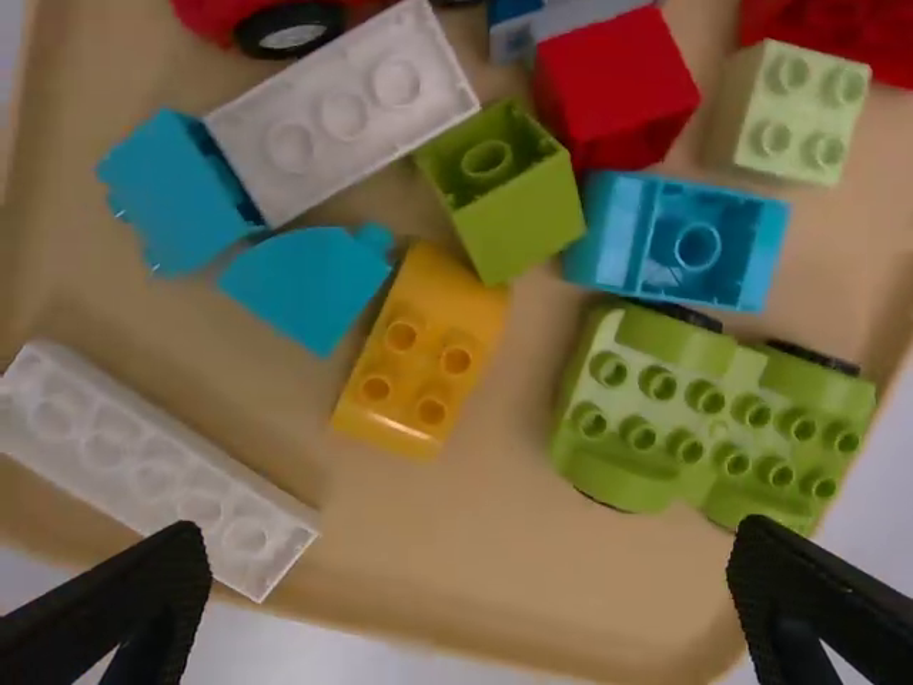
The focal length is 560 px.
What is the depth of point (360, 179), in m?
0.147
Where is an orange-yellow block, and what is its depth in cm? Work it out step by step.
Location: (435, 334)
Edge pixels: (383, 447), (465, 268)
Apparent size = sqrt((465 - 383)^2 + (447 - 268)^2) = 197 px
Physical size: about 5.6 cm
Distance = focal length * physical size / apparent size = 560 * 5.6 / 197 = 15.9 cm
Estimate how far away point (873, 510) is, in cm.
21.1
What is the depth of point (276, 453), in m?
0.178
